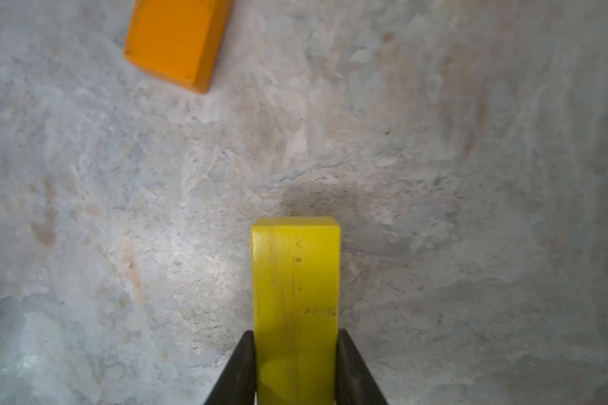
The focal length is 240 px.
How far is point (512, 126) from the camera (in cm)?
10.4
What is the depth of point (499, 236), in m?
0.11
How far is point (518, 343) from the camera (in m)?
0.11
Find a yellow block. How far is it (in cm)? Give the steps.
Position in the image: (296, 245)
Edges: (253, 311), (337, 311)
Apparent span = 337 − 253 = 84 px
True span ≈ 2.8 cm
Depth = focal length × true span / apparent span = 240 × 2.8 / 84 = 8.0 cm
